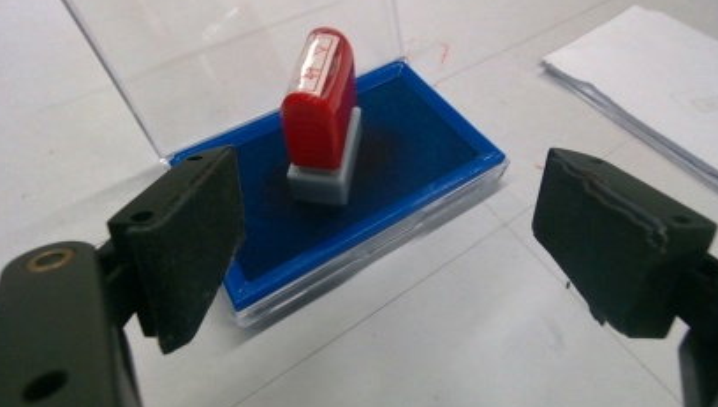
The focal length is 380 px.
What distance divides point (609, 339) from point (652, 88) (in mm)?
152

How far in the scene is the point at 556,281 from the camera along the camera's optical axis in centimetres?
15.8

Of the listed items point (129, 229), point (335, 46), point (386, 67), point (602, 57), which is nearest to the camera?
point (129, 229)

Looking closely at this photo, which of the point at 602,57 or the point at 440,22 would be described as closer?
the point at 602,57

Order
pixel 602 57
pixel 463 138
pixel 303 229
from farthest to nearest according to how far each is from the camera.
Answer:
pixel 602 57
pixel 463 138
pixel 303 229

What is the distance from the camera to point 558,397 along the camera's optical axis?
0.135m

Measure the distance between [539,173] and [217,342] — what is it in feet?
0.541

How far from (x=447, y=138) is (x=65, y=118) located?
20.8cm

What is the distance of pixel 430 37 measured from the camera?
24.9 cm

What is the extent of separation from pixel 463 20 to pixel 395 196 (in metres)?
0.164

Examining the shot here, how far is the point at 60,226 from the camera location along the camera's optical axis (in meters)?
0.175

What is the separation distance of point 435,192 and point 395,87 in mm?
70

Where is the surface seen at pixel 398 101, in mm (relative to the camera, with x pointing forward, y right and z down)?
(197, 20, -53)

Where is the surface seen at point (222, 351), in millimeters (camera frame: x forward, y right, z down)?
(144, -52, 56)

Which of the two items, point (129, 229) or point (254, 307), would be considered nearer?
point (129, 229)

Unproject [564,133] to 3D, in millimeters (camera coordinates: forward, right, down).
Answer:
(203, 110, -38)

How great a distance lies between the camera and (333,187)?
0.507ft

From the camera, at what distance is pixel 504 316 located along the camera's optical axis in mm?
151

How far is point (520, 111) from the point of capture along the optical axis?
0.212 metres

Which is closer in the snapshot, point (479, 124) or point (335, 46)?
point (335, 46)

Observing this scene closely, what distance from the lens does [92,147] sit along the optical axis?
0.661ft

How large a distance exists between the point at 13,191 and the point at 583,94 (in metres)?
0.305

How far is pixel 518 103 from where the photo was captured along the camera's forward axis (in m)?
0.216
